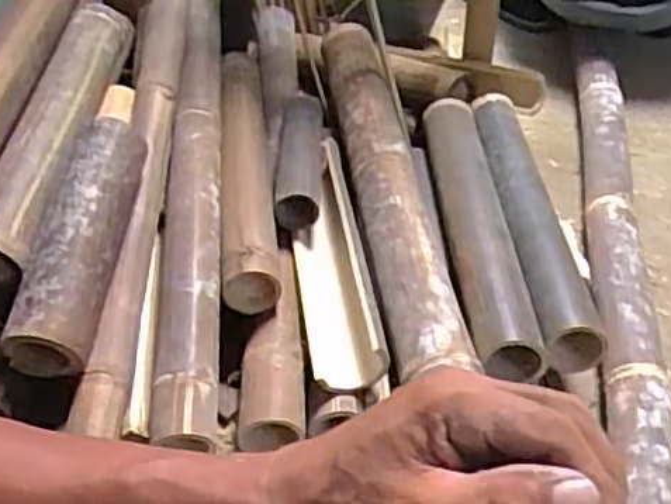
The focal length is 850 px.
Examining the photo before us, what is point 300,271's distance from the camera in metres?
1.086

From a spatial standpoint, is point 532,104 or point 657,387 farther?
point 532,104

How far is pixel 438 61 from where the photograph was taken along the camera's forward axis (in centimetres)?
139.2

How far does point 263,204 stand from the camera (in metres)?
1.053

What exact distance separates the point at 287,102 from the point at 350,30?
0.903 feet

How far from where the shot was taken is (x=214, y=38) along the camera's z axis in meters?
1.350

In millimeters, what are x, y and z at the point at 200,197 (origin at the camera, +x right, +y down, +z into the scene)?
(-162, -65, 1033)

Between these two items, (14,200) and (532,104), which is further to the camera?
(532,104)

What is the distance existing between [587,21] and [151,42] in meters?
0.916

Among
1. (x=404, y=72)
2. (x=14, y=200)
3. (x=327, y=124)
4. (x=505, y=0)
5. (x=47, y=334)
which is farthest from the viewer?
(x=505, y=0)

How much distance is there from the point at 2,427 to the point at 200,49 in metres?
0.881

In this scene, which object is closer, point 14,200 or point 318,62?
point 14,200

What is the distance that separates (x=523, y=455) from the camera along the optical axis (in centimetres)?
32.2

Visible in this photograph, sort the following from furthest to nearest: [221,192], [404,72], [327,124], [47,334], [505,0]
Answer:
[505,0] > [404,72] > [327,124] > [221,192] > [47,334]

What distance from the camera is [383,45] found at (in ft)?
4.796

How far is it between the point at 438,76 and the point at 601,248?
0.422 meters

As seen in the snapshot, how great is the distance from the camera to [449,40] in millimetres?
1806

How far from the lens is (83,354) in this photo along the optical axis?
0.829m

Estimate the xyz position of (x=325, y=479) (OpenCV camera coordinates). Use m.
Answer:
(-0.004, 0.089, 0.337)

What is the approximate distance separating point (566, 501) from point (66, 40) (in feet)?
3.113

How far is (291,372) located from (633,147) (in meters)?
0.805

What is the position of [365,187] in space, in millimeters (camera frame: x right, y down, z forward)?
(39, -84, 1115)

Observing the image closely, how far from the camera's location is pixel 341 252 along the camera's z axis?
3.496 feet
